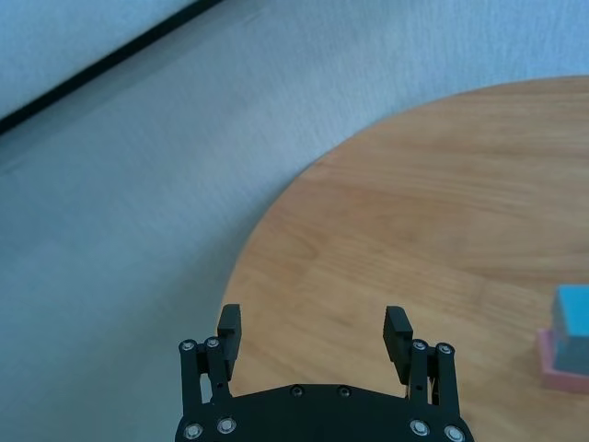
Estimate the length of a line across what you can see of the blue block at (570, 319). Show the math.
Real span ≈ 5.3 cm
Edges: (570, 284), (570, 372)
Span in the image = 372 - 284 = 88 px
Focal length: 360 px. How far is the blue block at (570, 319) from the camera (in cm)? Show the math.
Depth = focal length * real span / span in the image = 360 * 5.3 / 88 = 21.7 cm
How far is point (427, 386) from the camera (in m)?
0.123
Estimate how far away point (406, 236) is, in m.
0.379
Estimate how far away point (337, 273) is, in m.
0.382
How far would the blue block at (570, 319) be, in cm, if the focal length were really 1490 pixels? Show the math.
Depth = focal length * real span / span in the image = 1490 * 5.3 / 88 = 89.7 cm
